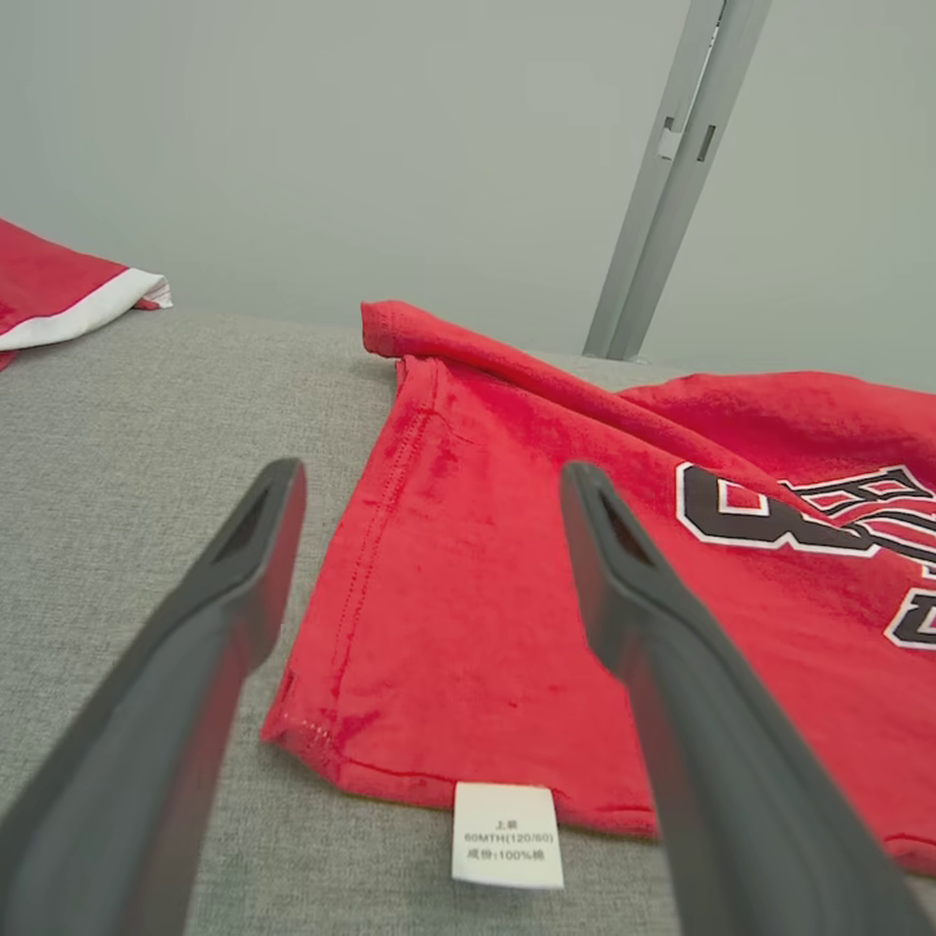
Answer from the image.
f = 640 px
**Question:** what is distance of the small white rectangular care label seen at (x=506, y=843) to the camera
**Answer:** 0.155m

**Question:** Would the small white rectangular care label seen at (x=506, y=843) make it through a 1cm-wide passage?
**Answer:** no

